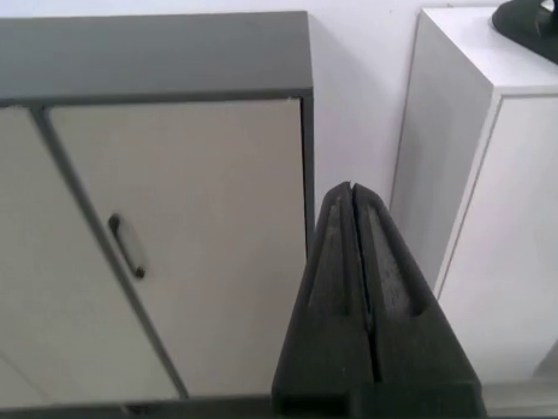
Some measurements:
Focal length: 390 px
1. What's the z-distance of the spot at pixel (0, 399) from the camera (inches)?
28.7 inches
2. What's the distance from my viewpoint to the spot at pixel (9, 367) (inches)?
25.9 inches
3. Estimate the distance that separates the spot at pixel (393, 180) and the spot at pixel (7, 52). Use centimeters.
57.6 centimeters
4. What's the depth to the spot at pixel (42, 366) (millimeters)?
656 millimeters
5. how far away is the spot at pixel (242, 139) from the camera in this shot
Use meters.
0.389 meters
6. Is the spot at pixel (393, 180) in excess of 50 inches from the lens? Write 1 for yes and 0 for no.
0
